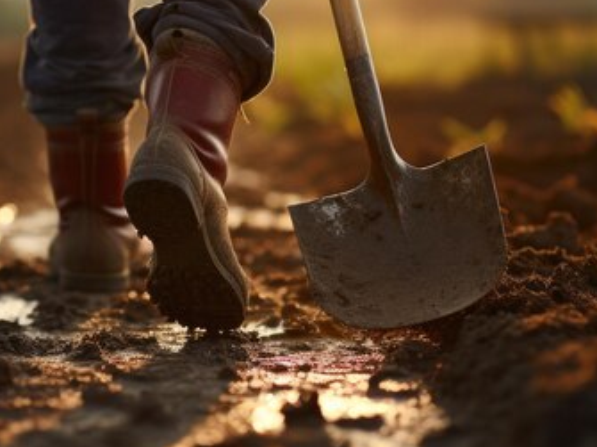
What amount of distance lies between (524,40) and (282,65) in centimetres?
314

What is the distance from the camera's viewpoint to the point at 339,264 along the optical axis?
2.50 meters

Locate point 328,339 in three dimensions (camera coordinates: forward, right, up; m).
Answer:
(2.58, 0.06, -0.23)

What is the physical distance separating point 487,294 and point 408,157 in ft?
10.6

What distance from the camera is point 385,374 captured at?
219cm

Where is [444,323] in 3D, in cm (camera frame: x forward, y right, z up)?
(242, 27, -19)

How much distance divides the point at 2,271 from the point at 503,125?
424cm

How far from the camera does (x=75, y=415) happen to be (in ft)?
6.30

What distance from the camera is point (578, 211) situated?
3.86m

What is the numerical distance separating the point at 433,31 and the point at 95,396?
66.4 ft

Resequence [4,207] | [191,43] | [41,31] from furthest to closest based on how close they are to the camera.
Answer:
[4,207]
[41,31]
[191,43]

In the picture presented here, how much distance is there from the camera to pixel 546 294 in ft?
7.85

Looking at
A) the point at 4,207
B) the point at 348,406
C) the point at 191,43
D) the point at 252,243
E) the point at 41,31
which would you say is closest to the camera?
the point at 348,406

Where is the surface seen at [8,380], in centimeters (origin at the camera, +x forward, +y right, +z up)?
(208, -48, -26)

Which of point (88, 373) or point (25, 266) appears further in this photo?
point (25, 266)

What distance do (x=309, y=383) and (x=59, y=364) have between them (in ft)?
1.54

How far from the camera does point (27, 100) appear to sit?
10.7ft

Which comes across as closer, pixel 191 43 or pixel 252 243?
pixel 191 43

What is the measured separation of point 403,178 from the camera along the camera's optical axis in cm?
257

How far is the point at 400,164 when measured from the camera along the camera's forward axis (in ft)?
8.45

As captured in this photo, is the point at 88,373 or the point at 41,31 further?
the point at 41,31

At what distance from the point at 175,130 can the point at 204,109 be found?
94mm

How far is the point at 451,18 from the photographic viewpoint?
1013 inches
